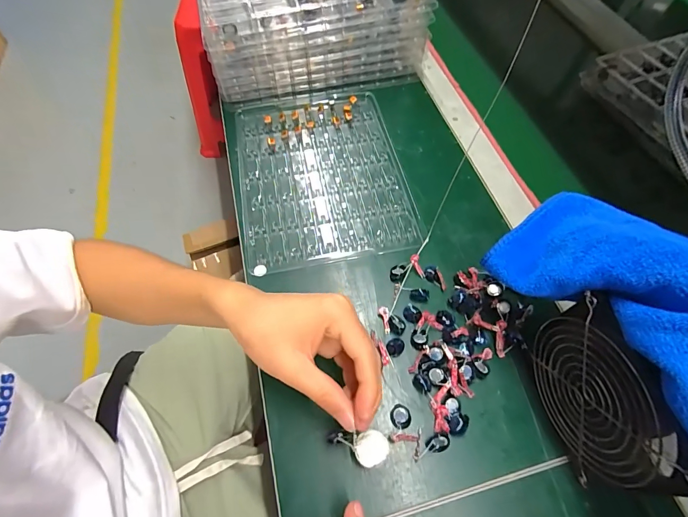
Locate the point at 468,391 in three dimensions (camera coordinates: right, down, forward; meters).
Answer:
(0.110, 0.117, 0.314)

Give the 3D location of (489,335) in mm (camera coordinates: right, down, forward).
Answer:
(139, 73, 341)

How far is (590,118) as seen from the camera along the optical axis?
0.583 m

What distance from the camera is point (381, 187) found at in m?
0.434

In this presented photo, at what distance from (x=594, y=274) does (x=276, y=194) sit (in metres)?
0.323

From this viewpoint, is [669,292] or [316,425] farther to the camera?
[316,425]

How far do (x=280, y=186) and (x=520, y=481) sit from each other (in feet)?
1.226

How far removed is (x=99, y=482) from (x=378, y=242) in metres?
0.360

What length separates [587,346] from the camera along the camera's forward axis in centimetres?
25.3

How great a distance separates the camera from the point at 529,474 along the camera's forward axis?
0.943ft

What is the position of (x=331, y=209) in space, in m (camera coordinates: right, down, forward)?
(-0.015, -0.057, 0.417)

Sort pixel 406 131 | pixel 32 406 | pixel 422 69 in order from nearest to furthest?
pixel 32 406
pixel 406 131
pixel 422 69

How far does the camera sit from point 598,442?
10.07 inches

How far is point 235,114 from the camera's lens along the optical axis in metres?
0.499

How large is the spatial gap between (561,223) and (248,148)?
0.366m

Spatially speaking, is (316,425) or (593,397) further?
(316,425)

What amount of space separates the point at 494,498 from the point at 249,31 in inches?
21.44

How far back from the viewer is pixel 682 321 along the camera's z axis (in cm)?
18.4

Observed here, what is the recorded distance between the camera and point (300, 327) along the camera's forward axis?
0.259 meters

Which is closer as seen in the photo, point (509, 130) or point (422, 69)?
point (422, 69)

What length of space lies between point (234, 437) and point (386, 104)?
53.2 cm

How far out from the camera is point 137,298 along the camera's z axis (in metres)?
0.333

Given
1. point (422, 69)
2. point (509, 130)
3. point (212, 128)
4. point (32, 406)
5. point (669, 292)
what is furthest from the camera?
point (212, 128)
